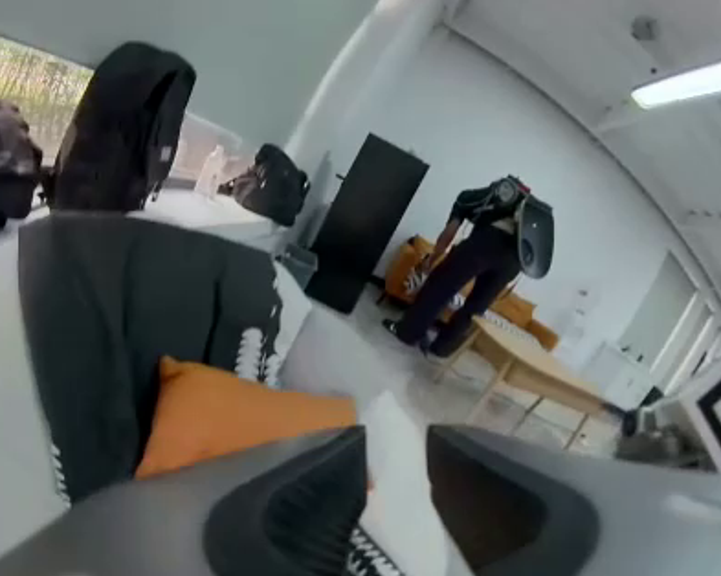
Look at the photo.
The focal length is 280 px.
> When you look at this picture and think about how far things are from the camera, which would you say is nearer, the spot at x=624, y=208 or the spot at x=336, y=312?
The spot at x=336, y=312 is closer to the camera.
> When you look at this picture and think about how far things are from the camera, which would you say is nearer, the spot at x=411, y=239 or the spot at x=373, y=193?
The spot at x=373, y=193 is closer to the camera.
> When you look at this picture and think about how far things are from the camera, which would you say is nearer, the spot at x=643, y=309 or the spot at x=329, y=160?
The spot at x=329, y=160 is closer to the camera.
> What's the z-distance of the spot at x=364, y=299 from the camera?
That's 2.21 metres.
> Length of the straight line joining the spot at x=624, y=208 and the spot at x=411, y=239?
Around 2.77 metres, point to point.
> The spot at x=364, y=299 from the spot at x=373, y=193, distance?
Roughly 0.93 metres.
